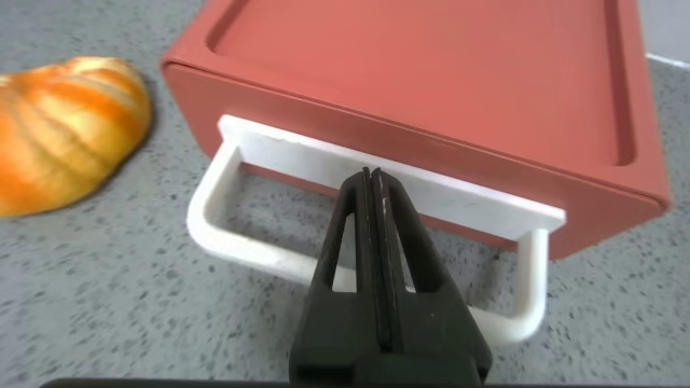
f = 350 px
Q: Is the distance from the camera to the spot at pixel (264,81) greater than the distance to the drawer at (432,65)?
A: nope
Q: Which one is less deep in the scene, the spot at pixel (469,318) or the handle at (257,253)?
A: spot at pixel (469,318)
Q: What's the range from the camera to the spot at pixel (87,114), in meters? Leave out the unit.
A: 0.170
Q: Tell me how far into the scene the spot at pixel (151,362) sits, measured from the camera. Report lengths in meters. Leave out the unit.
A: 0.155
Q: Can you tell if the spot at pixel (266,81) is more than 0.053 meters away from the camera?
A: yep
Q: How far from the camera would you say the spot at pixel (515,235) is, in meters? Leave out the unit.
A: 0.157
Q: Need depth of the spot at pixel (229,96) from the camera. Report lengths in meters. Leave out the unit.
A: 0.138
Q: distance the handle at (257,253) and the drawer at (432,65)
Report lengths in meters. Leave out the unit.
A: 0.108
